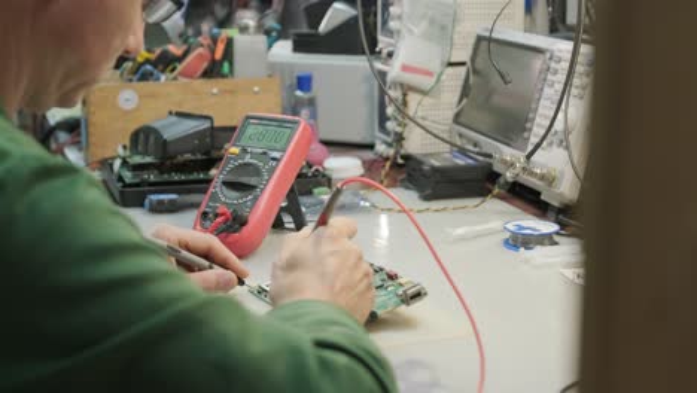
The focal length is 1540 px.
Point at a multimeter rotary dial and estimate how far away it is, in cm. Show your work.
Pixel: (242, 180)
Edges: (219, 194), (264, 168)
Size in pixels = sqrt((264 - 219)^2 + (194 - 168)^2) = 52 px
Real size ≈ 6.0 cm
Distance from the camera = focal length * real size / size in pixels = 1540 * 6.0 / 52 = 177.7 cm
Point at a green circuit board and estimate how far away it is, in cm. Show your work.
Pixel: (384, 292)
Edges: (249, 291), (426, 291)
Size in pixels = 426 - 249 = 177 px
Real size ≈ 17.7 cm
Distance from the camera = focal length * real size / size in pixels = 1540 * 17.7 / 177 = 154.0 cm
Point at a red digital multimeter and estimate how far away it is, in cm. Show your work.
Pixel: (253, 180)
Edges: (222, 241), (289, 116)
Size in pixels = sqrt((289 - 222)^2 + (241 - 116)^2) = 142 px
Real size ≈ 16.5 cm
Distance from the camera = focal length * real size / size in pixels = 1540 * 16.5 / 142 = 178.9 cm
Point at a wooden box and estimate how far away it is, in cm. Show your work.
Pixel: (167, 97)
Edges: (87, 121), (279, 88)
Size in pixels = sqrt((279 - 87)^2 + (121 - 88)^2) = 195 px
Real size ≈ 27.6 cm
Distance from the camera = focal length * real size / size in pixels = 1540 * 27.6 / 195 = 218.0 cm
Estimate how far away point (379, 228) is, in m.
1.858
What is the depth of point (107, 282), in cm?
106.6
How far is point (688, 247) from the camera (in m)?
0.836
